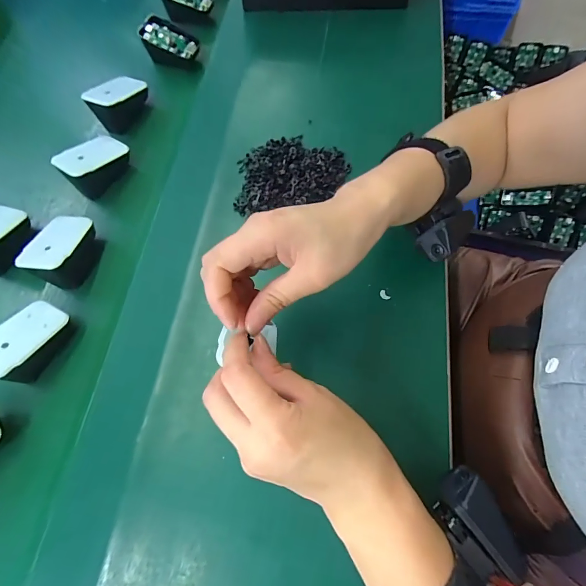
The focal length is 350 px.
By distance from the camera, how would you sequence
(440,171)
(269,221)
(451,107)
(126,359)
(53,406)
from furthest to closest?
1. (451,107)
2. (126,359)
3. (53,406)
4. (440,171)
5. (269,221)

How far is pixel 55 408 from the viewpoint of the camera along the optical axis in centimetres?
31.2

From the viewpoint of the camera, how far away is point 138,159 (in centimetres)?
40.7

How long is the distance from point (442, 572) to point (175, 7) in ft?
2.111

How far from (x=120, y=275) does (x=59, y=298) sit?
0.058 m

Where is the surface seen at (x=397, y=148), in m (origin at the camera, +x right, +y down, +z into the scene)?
(0.085, -0.118, 0.282)

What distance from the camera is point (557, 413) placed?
22.5cm

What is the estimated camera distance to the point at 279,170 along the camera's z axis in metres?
0.367

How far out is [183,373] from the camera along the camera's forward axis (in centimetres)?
30.9

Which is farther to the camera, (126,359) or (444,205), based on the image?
(126,359)

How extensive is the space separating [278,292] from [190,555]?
0.205 meters

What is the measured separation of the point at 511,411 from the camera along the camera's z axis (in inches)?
12.69

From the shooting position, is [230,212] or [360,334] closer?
[360,334]

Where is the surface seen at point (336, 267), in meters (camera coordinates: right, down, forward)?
(0.027, -0.016, 0.222)

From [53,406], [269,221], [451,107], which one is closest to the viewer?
[269,221]

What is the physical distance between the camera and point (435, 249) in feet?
0.919

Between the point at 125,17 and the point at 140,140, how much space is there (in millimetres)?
786

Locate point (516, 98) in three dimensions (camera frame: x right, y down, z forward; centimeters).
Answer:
(18.6, -16.2, 28.6)

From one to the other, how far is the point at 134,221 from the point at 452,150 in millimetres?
322

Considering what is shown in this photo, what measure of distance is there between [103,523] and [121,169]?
34.3cm

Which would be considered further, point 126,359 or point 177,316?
point 126,359

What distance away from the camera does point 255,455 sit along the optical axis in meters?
0.187

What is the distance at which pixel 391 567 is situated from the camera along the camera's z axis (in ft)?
0.649
